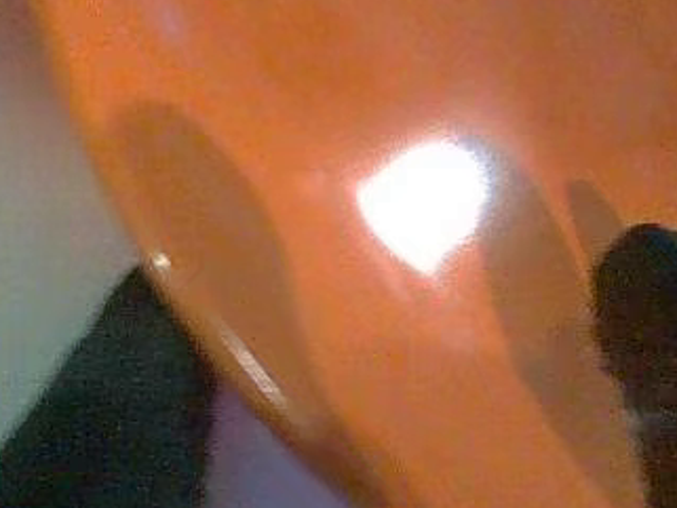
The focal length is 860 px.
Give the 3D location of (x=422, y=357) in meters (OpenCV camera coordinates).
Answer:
(0.012, 0.015, 0.122)

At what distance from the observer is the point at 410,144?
149mm

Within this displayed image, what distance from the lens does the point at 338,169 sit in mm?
133

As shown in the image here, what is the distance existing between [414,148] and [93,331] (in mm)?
82

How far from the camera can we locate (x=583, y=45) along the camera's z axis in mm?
197

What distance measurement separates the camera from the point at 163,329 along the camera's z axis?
8.1 cm

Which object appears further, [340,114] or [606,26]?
[606,26]

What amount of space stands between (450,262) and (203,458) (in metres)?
0.072

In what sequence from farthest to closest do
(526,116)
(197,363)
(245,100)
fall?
(526,116)
(245,100)
(197,363)

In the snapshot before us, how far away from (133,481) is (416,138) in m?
0.096

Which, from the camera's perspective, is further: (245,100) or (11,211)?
(245,100)

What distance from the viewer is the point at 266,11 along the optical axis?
13.6 centimetres

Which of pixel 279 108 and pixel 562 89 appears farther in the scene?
pixel 562 89

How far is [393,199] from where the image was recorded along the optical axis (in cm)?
13.9

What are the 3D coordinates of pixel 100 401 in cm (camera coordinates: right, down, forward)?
(-2.0, 1.2, 7.1)

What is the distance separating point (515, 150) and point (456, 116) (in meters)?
0.016

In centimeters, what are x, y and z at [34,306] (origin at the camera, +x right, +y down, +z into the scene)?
(-3.4, 0.6, 9.7)

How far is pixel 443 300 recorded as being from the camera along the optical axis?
0.134m

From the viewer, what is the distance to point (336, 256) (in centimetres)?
12.3

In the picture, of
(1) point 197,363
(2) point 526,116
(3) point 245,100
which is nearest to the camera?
(1) point 197,363

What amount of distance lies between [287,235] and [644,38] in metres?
0.131

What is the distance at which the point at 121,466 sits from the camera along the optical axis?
67 millimetres

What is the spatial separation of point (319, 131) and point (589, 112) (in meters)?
0.081
